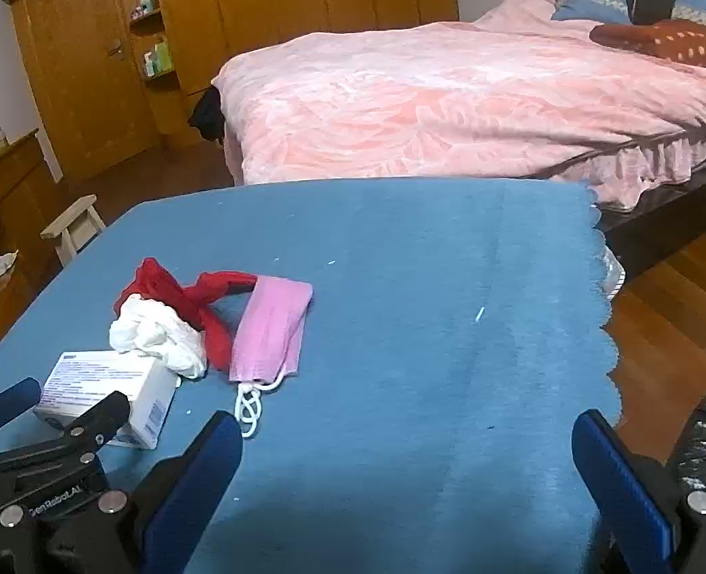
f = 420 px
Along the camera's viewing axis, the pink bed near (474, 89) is 62.9 cm out.
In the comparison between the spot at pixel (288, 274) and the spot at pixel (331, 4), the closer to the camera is the spot at pixel (288, 274).
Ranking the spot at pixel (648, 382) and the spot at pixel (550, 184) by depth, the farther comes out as the spot at pixel (648, 382).
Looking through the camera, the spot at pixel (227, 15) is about 235.7 cm away.
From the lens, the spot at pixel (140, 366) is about 23.0 cm away.
